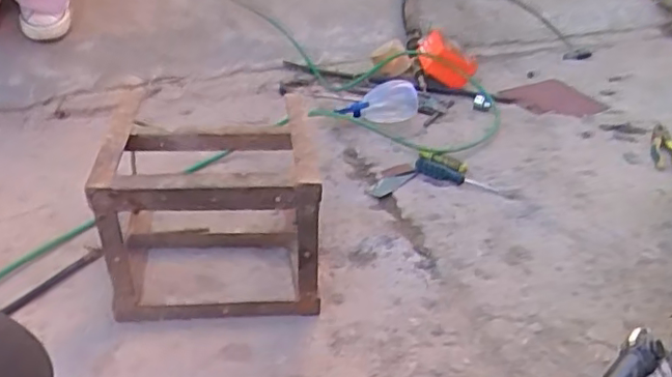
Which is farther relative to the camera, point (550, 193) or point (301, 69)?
point (301, 69)

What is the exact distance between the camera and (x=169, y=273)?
937 millimetres

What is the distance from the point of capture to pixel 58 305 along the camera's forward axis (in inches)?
36.82

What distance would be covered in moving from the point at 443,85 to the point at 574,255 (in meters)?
0.57

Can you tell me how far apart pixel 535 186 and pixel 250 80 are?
687mm

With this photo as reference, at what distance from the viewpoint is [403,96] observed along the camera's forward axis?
1.32m

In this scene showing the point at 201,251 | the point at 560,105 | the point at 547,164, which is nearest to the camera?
the point at 201,251

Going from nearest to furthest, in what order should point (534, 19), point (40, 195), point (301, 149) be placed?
1. point (301, 149)
2. point (40, 195)
3. point (534, 19)

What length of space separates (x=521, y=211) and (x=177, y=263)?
22.84 inches

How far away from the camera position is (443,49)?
1470mm

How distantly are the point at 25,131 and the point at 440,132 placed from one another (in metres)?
0.83

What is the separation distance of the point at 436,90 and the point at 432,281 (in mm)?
611

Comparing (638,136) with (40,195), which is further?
(638,136)

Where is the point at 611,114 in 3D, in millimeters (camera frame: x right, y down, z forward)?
(609, -164, 1415)

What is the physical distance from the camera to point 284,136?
88.4 centimetres

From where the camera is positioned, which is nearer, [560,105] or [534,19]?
[560,105]

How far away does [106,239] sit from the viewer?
2.590ft

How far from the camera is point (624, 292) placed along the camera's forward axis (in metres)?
0.94

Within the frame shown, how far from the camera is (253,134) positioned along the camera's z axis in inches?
35.05

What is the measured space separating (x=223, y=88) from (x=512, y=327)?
84.9 cm

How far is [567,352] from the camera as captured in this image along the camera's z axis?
0.84 meters

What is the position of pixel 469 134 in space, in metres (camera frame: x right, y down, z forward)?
(0.277, -0.113, 1.330)

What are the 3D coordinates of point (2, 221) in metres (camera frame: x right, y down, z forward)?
(-0.544, 0.053, 1.045)
